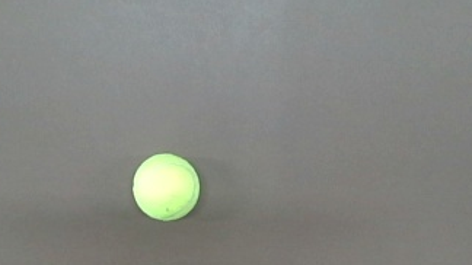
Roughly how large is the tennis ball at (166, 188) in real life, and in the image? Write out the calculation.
Actual size ≈ 6.5 cm
Opposite edges: (166, 153), (166, 220)
Apparent size = 220 − 153 = 67 px
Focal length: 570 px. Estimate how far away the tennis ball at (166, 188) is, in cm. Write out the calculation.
Depth = focal length × actual size ÷ apparent size = 570 × 6.5 ÷ 67 = 55.3 cm
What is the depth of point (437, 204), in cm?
59.4
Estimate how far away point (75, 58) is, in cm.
56.6
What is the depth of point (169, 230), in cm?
60.3
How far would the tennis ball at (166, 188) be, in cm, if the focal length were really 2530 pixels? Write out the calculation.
Depth = focal length × actual size ÷ apparent size = 2530 × 6.5 ÷ 67 = 245.4 cm
